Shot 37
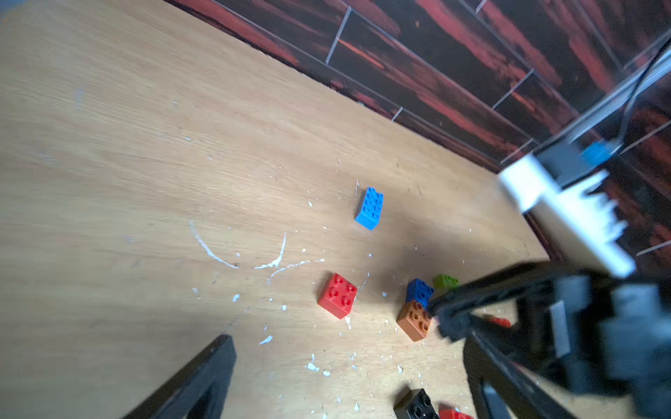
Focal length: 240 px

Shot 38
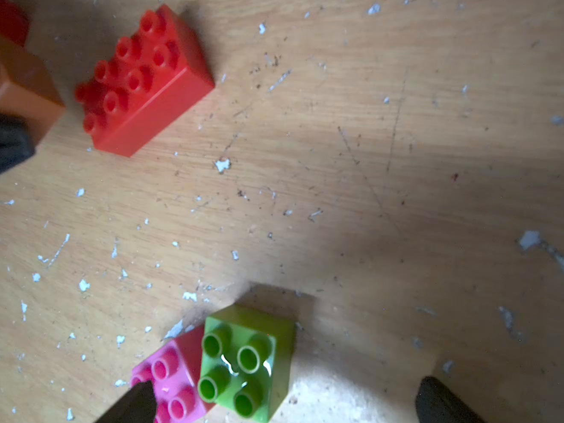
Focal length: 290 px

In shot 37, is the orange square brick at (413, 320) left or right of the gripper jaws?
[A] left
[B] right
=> B
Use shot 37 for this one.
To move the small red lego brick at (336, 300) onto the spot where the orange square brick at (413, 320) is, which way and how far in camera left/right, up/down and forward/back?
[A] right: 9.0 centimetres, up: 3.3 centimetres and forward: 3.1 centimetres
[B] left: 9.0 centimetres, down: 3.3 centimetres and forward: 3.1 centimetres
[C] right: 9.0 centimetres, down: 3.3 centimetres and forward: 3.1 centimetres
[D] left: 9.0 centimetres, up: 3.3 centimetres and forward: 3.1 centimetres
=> C
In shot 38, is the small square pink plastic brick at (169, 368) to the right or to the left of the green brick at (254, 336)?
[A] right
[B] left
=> B
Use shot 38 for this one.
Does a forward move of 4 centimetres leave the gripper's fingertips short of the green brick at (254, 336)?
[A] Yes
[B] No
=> B
